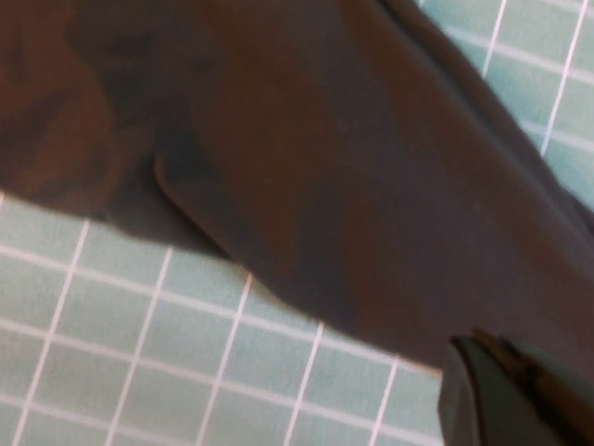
Work out how far the surface at column 207, row 63 is from the camera's viewpoint. Report lengths in millimetres. -> Its depth is about 297 millimetres.
How far is the surface at column 24, row 135 from me, looking through this camera, in millimetres? -> About 285 millimetres.
Find the distance between the surface at column 61, row 179 and the camera. Report lengths in millimetres. -> 286 millimetres from the camera.
Using depth, how far is the surface at column 263, row 114 from the surface at column 24, row 135, in millimetres? -> ~125 millimetres
Find the depth of the surface at column 52, row 146. Report lengths in millimetres. -> It's roughly 285 millimetres from the lens.
Please tell me the depth of the surface at column 114, row 75 as seen from the camera. Report lengths in millimetres. -> 287 millimetres or so.
How far does the surface at column 263, row 114 lie from the point of view of this shot, in millimetres? -> Roughly 301 millimetres from the viewpoint.
